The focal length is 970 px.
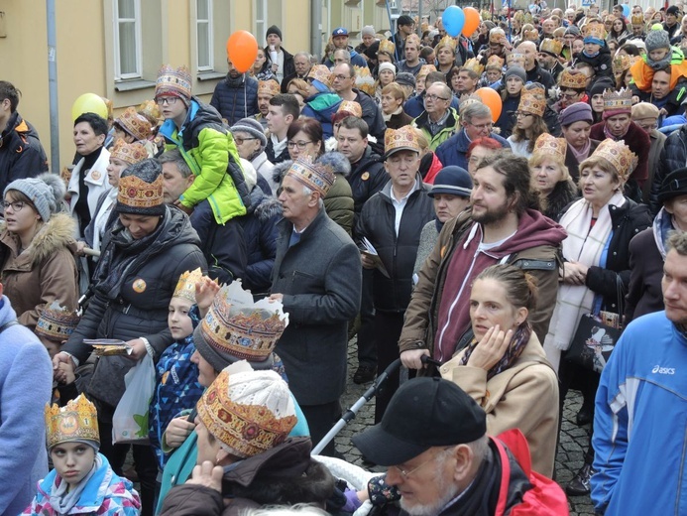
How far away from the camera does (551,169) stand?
6.45 meters

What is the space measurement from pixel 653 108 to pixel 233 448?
6.78 metres

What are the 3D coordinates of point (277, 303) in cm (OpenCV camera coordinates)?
(-26, 18, 386)

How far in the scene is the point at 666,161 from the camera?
7551 millimetres

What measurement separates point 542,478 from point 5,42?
30.0 feet

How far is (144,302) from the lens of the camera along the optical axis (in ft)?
16.1

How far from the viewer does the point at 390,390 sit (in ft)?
21.3

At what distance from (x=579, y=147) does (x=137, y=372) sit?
4.97 metres

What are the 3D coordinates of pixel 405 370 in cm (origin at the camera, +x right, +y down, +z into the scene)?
(37, 66, 571)

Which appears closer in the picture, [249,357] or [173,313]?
[249,357]

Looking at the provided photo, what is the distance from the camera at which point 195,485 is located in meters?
2.81

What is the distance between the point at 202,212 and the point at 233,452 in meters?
3.55

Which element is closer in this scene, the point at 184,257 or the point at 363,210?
the point at 184,257

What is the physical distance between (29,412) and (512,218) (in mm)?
2375

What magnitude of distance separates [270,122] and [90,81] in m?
4.34

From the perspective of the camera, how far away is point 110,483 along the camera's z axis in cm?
427

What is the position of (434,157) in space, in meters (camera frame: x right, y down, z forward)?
(0.76, -0.83, 8.02)

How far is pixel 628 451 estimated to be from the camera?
3.66 metres

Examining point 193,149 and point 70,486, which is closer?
point 70,486

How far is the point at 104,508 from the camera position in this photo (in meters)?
4.16

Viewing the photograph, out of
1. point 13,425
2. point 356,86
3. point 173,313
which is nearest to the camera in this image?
point 13,425

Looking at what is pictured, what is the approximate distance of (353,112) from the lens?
9391mm

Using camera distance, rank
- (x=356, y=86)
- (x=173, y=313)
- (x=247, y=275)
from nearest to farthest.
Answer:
1. (x=173, y=313)
2. (x=247, y=275)
3. (x=356, y=86)
